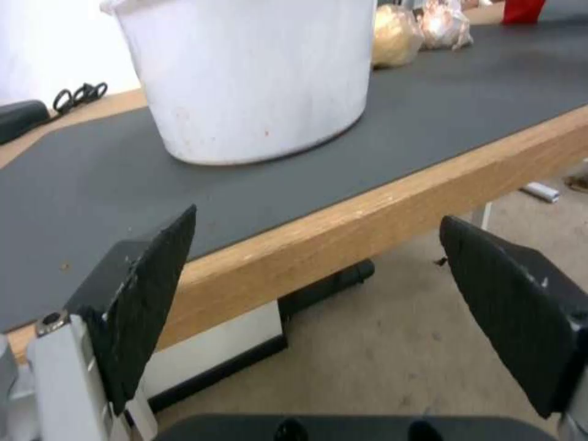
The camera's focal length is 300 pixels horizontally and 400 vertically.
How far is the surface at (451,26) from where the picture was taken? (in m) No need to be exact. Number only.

0.43

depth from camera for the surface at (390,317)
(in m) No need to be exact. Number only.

1.13

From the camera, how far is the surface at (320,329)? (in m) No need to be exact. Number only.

1.13

